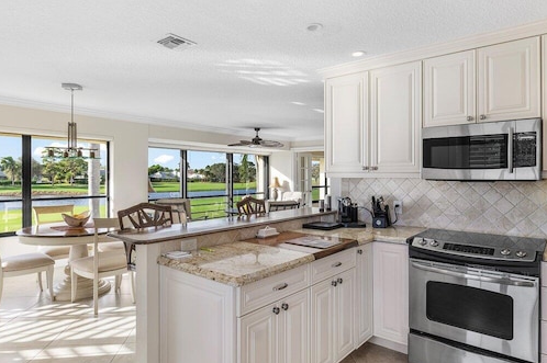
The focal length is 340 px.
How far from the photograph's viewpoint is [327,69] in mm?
3434

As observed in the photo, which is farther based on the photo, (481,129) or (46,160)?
(46,160)

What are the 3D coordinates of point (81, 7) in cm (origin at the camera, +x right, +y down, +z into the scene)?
(-123, -112, 219)

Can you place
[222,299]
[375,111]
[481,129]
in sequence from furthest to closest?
[375,111], [481,129], [222,299]

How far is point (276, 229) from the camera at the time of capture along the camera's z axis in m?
2.90

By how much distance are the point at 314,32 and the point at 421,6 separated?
2.43 feet

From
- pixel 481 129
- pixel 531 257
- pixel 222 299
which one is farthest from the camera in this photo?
pixel 481 129

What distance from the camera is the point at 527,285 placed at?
83.6 inches

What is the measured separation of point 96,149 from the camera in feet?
17.9

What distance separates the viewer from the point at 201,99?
4.78 meters

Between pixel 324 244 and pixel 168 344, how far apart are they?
1.20m

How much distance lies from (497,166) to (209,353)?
2303 millimetres

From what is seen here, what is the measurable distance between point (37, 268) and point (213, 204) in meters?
4.78

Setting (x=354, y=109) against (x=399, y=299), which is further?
(x=354, y=109)

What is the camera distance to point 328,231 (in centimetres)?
304

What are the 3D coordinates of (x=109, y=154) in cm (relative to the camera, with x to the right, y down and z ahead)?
(-285, -48, 596)

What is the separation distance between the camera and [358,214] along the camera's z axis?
3.57 metres

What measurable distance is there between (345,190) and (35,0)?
9.89 ft

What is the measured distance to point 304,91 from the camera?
172 inches

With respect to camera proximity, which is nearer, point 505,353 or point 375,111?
point 505,353

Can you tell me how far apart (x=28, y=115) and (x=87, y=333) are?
3.51 metres

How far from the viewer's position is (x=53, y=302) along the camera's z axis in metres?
3.90

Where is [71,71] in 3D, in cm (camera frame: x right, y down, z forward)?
(-207, -113, 351)
